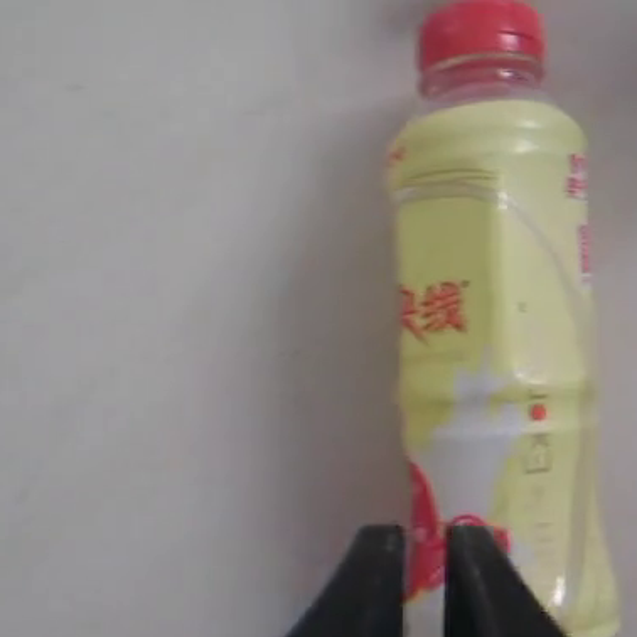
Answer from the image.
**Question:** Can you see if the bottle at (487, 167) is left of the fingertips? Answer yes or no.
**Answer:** No.

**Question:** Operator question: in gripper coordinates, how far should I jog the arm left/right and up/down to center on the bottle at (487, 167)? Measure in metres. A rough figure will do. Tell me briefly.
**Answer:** Shift 0.02 metres to the right and 0.04 metres up.

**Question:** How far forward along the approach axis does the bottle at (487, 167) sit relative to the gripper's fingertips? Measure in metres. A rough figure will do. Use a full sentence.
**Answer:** Measured along the approach axis, the fingertips are short of the bottle at (487, 167) by 0.14 metres.

